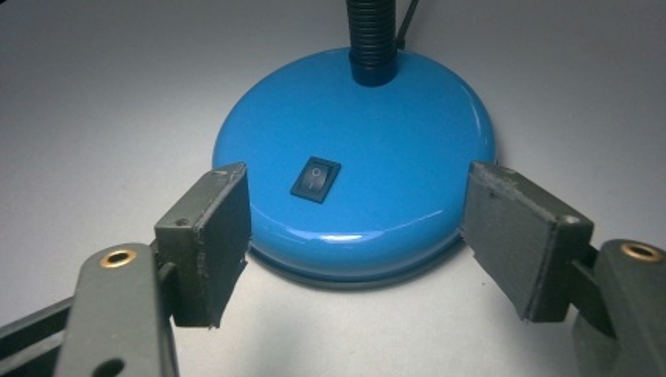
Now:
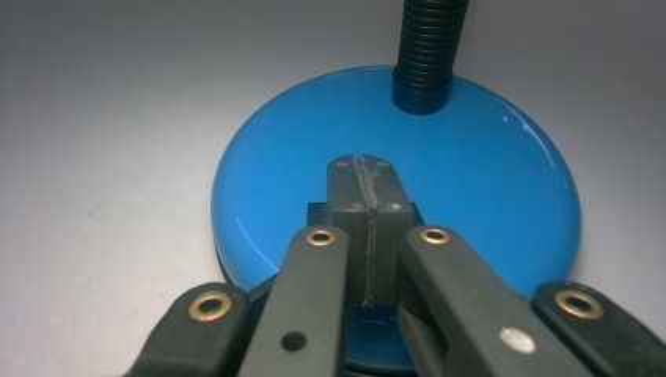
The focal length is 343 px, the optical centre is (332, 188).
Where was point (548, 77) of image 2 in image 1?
[500, 43]
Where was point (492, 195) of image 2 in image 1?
[424, 146]
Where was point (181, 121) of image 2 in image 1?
[187, 109]
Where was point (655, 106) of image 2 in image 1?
[590, 61]
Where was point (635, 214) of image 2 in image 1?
[554, 155]
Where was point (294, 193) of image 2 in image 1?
[273, 156]
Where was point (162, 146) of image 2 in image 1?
[173, 130]
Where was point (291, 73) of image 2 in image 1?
[276, 59]
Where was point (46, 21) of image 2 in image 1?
[66, 31]
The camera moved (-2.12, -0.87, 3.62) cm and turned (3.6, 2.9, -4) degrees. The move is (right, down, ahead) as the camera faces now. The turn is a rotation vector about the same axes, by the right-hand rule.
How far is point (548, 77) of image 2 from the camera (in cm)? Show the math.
Match in image 1: (500, 43)
Lens distortion: small
With the camera's turn undone = (500, 43) rotated by (-3.6, -2.9, 4) degrees = (484, 82)
Parallax in x = 484 - 548 = -64 px
Pixels from centre = 484 - 332 = 152 px
Depth = (focal length * move right - pixels from centre * move ahead) / parallax = (343 * (-2.12) - 152 * 3.62) / (-64) = (-727.16 - 550.24) / (-64) = -1277.4 / (-64) = 20.0 cm
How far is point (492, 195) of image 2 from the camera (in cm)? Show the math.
Match in image 1: (424, 146)
Lens distortion: small
With the camera's turn undone = (424, 146) rotated by (-3.6, -2.9, 4) degrees = (407, 174)
Parallax in x = 407 - 492 = -85 px
Pixels from centre = 407 - 332 = 75 px
Depth = (focal length * move right - pixels from centre * move ahead) / parallax = (343 * (-2.12) - 75 * 3.62) / (-85) = (-727.16 - 271.5) / (-85) = -998.66 / (-85) = 11.7 cm
